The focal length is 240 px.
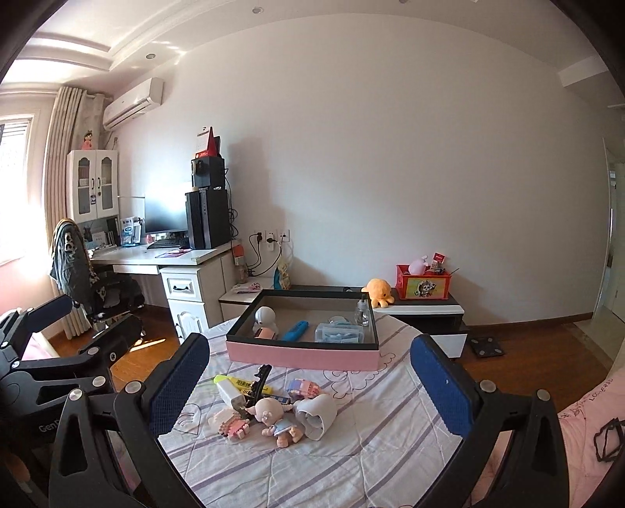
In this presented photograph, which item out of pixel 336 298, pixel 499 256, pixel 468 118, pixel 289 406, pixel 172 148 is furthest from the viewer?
pixel 172 148

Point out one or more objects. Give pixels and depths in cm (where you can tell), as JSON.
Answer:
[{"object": "round table", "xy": [351, 460], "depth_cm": 22.2}, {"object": "blue case", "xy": [295, 330], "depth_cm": 51.3}, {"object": "pink-sided box", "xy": [305, 353], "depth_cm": 40.6}, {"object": "yellow highlighter", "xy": [238, 382]}, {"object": "clear container", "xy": [338, 333]}, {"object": "doll", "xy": [277, 420], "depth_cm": 27.4}]

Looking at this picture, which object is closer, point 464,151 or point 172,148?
point 464,151

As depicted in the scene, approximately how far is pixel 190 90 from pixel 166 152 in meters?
0.586

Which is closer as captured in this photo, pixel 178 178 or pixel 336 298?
pixel 336 298

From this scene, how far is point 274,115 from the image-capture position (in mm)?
1435

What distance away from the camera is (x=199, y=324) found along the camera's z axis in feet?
4.348

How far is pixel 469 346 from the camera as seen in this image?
1428 millimetres

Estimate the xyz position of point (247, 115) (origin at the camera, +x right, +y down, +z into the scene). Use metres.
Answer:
(-0.443, -1.112, 1.463)

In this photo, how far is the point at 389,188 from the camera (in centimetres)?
144.4

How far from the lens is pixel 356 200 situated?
150.2 centimetres

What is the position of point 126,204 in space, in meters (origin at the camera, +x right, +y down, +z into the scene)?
(-1.833, -0.641, 1.863)

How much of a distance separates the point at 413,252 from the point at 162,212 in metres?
1.876

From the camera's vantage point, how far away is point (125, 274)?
153.9 centimetres

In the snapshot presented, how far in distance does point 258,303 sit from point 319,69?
166.4 centimetres

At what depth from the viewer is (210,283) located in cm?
134.2

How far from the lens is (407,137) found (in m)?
1.330

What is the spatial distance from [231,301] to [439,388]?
1.438m
